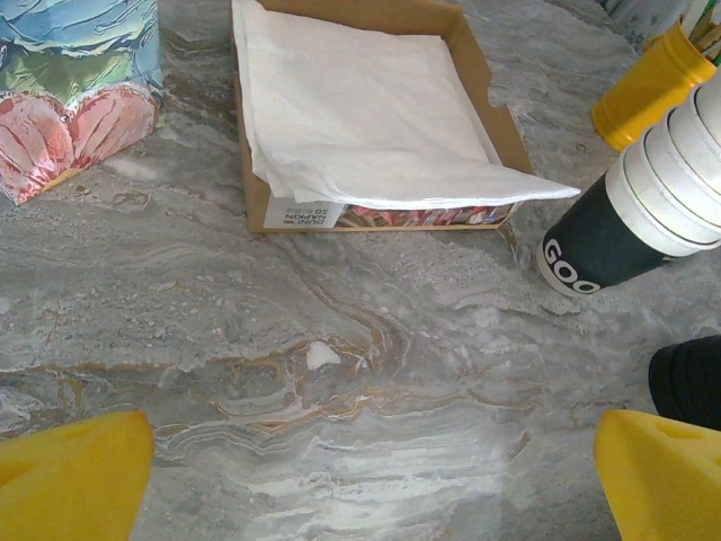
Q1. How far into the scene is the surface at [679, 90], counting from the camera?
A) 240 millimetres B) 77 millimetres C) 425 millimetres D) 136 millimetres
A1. C)

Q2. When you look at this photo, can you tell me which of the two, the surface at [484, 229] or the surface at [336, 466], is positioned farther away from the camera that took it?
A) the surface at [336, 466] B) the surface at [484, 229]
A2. B)

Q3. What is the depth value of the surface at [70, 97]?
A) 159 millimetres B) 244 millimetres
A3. B)

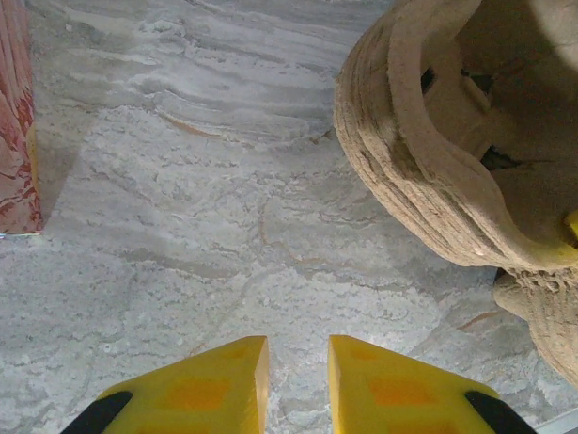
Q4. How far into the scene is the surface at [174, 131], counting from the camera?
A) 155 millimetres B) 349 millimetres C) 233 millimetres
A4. A)

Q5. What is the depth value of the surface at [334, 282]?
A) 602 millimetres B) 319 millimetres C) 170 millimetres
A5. C)

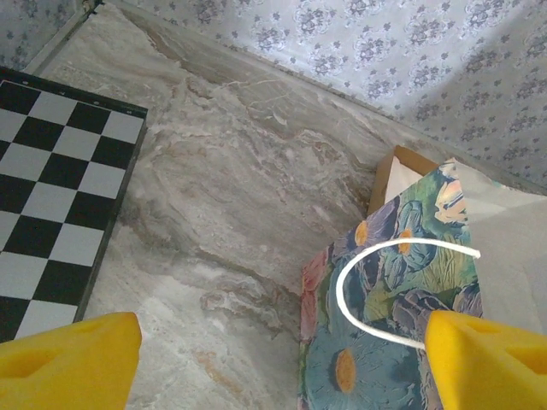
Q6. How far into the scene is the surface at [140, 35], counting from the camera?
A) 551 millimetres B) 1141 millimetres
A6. A)

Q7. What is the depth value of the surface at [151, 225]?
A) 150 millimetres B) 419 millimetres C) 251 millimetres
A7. B)

